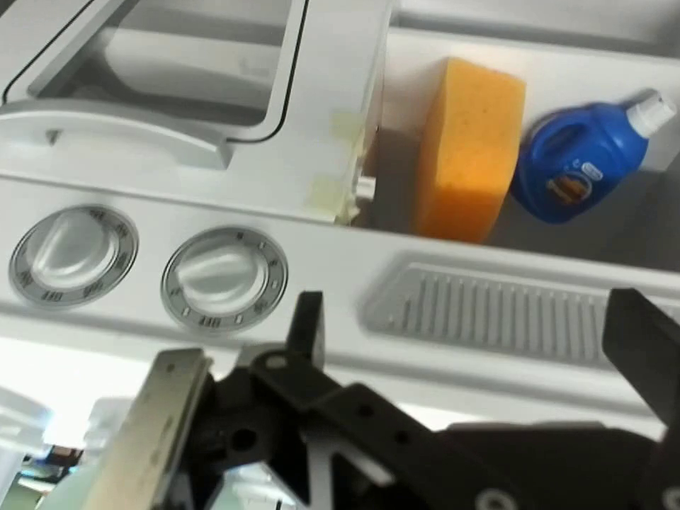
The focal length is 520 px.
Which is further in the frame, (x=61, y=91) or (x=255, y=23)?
(x=255, y=23)

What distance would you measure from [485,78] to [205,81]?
20.5cm

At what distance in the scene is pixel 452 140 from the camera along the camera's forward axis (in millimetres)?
366

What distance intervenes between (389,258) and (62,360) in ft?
0.500

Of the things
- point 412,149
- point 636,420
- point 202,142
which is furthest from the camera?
point 412,149

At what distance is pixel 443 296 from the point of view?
0.235m

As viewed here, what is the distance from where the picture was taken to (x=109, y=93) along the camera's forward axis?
39.2cm

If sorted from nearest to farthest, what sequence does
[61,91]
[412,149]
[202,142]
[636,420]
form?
1. [636,420]
2. [202,142]
3. [61,91]
4. [412,149]

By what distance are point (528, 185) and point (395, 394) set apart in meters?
0.280

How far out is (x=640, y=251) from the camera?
0.422m

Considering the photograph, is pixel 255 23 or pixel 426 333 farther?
pixel 255 23

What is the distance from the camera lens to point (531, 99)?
385mm

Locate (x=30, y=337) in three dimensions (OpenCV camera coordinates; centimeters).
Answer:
(-12.9, 3.5, 22.7)

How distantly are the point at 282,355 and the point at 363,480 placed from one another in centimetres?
3.8

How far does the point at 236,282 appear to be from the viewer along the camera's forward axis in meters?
0.238

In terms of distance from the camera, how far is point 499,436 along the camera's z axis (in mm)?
91

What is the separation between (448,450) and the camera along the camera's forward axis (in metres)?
0.079

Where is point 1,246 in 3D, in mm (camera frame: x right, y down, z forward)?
(-157, -4, 253)

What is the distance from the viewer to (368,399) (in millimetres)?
94

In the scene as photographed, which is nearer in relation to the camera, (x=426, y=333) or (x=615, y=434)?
(x=615, y=434)

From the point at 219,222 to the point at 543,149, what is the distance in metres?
0.272

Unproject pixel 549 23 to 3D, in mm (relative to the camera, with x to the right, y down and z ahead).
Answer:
(182, -202, 442)

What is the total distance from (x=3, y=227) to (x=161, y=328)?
9.8 cm
